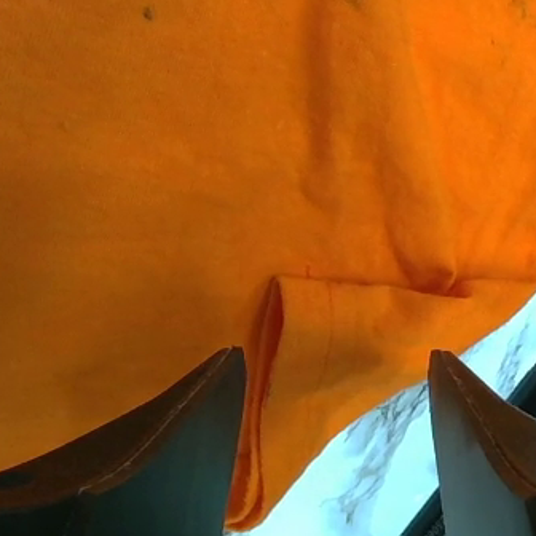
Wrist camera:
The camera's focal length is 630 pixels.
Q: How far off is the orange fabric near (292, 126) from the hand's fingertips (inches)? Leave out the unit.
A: 2.2
